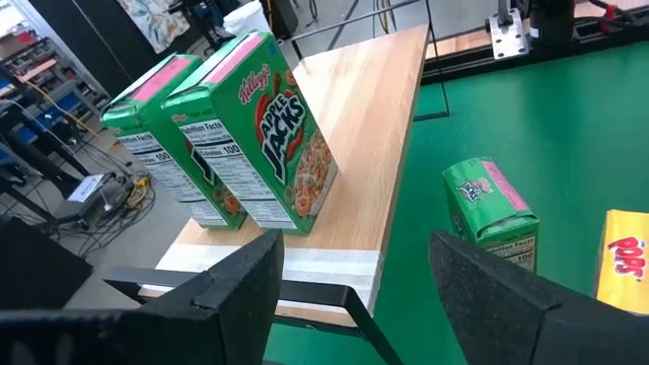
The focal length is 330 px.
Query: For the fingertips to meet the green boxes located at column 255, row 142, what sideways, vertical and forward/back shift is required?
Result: Looks like 2.1 in to the left, 0.5 in up and 3.7 in forward.
